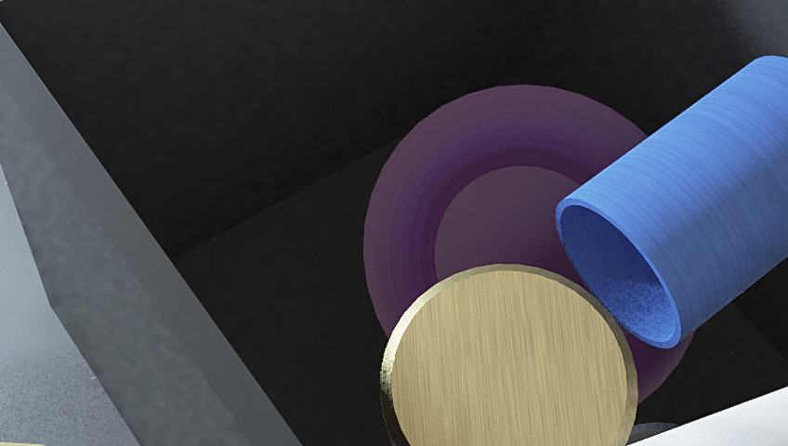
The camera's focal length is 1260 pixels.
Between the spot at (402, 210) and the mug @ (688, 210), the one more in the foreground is the mug @ (688, 210).
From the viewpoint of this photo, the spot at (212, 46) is 539 mm away.
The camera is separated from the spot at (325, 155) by 662 mm.
